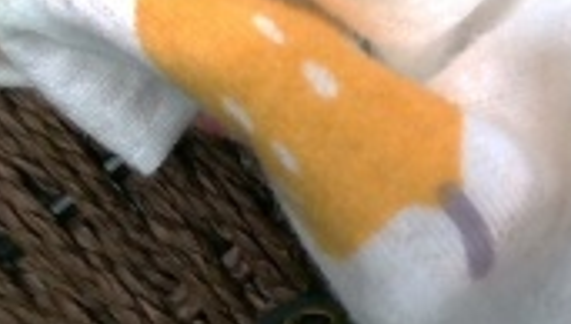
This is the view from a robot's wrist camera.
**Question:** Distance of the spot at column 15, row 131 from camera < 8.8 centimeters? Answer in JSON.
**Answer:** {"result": false}

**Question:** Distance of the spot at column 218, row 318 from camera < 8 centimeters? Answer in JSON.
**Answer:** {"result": false}

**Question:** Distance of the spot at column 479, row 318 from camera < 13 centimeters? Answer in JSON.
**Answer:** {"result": true}

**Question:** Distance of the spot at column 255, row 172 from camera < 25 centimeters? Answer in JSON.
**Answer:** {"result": true}

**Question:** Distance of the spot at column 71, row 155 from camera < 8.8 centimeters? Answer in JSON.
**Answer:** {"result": false}

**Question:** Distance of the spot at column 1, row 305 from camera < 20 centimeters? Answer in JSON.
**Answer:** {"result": true}

